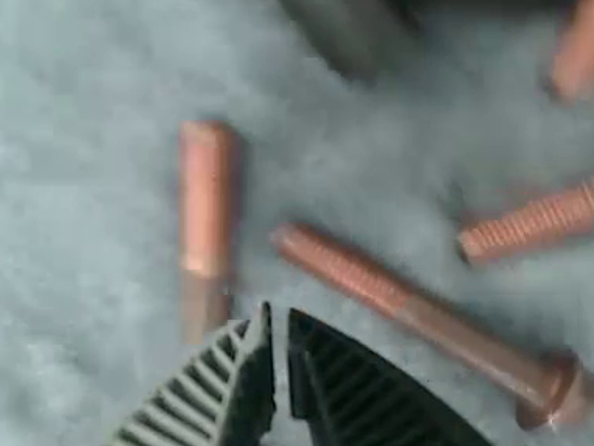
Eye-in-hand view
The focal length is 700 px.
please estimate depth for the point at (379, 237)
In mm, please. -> About 146 mm
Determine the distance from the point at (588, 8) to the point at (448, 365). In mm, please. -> About 76 mm
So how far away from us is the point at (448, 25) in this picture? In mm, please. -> About 134 mm
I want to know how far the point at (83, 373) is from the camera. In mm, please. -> About 155 mm
